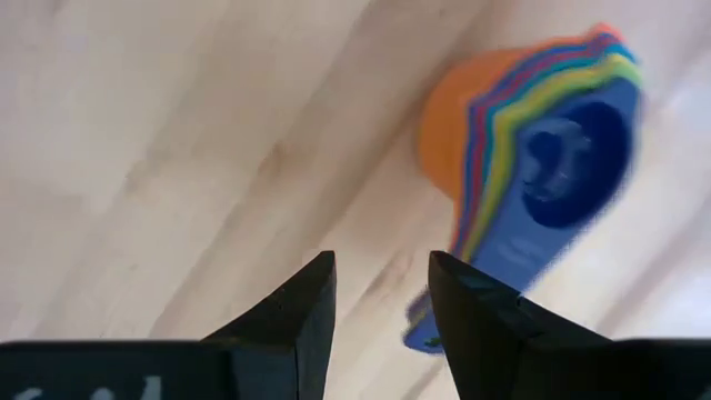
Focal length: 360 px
I'm wondering how far pixel (473,205) is from pixel (381,56). Answer in cm.

8.5 cm.

What distance is pixel (381,56) from the camera at (cm)?

17.2 cm.

Which is further off, pixel (473,205) or pixel (387,288)?

Pixel (387,288).

From where this photo was taken, how far away is pixel (261,296) (cm)?

19.9 cm.

Depth of pixel (301,83) from the viewer (cm)?

16.7 cm.

In this picture, how far from the camera is pixel (412,59) (cm)?

17.7 cm.

